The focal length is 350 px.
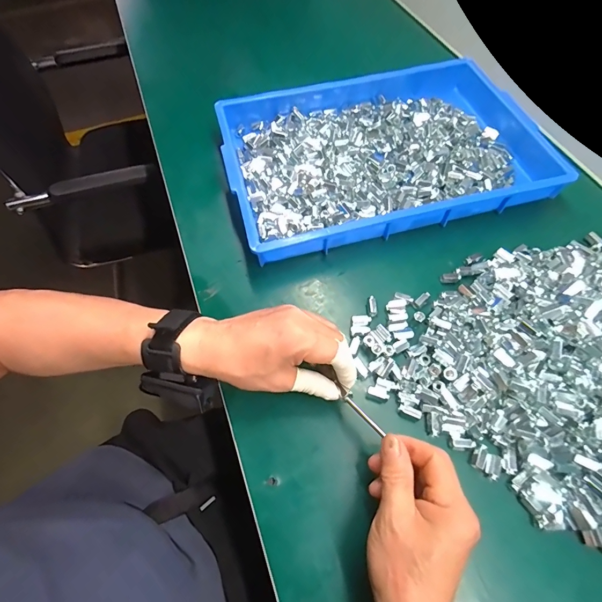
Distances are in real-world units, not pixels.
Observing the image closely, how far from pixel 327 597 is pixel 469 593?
0.118m

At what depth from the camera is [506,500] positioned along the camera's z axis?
12.30 inches

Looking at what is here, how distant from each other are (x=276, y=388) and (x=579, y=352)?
0.290 meters

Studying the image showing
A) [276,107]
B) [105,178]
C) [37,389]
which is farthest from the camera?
[37,389]

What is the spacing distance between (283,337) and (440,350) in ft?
0.579

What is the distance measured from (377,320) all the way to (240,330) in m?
0.168

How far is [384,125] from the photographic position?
1.729 feet

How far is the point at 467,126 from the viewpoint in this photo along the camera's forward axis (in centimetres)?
52.4

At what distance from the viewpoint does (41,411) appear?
43.34 inches

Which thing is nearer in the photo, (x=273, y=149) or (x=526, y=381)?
(x=526, y=381)

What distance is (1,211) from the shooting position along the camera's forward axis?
1.680 metres

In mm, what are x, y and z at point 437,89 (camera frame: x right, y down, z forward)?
(228, -353, 579)

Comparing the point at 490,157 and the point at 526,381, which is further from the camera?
the point at 490,157

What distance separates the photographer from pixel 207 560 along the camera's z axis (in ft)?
1.251

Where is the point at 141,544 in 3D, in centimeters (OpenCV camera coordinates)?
(-15.7, 24.0, 34.2)

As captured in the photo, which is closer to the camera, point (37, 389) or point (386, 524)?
point (386, 524)

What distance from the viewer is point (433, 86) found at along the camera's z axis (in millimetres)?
576

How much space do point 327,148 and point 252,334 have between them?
33.2cm

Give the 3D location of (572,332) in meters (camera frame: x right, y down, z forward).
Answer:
(0.261, 0.031, 0.334)

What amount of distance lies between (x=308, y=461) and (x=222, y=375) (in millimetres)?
121

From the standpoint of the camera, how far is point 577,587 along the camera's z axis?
282 millimetres

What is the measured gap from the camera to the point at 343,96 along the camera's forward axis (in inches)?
21.91

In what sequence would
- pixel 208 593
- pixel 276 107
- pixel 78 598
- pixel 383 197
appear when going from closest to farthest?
pixel 78 598 → pixel 208 593 → pixel 383 197 → pixel 276 107
